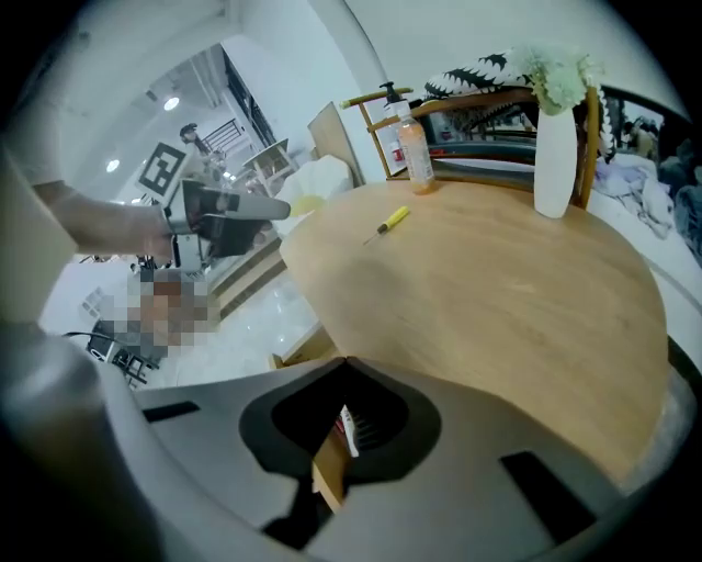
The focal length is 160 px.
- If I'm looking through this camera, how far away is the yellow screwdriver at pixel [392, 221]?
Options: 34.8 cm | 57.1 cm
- 34.8 cm
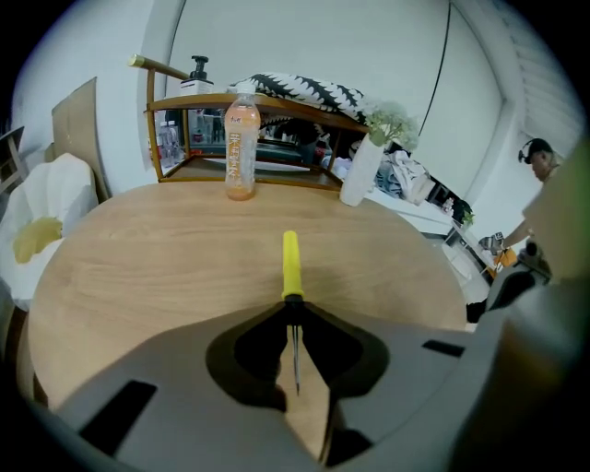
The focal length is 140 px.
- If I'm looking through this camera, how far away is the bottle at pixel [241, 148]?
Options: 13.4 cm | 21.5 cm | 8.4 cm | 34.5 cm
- 21.5 cm
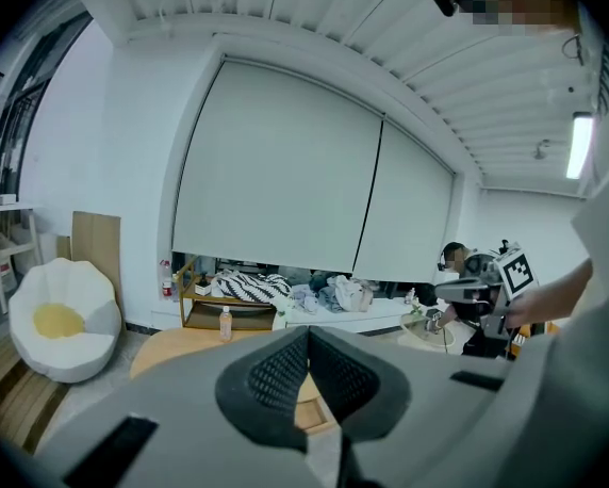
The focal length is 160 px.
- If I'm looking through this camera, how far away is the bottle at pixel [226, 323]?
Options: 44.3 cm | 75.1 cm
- 75.1 cm
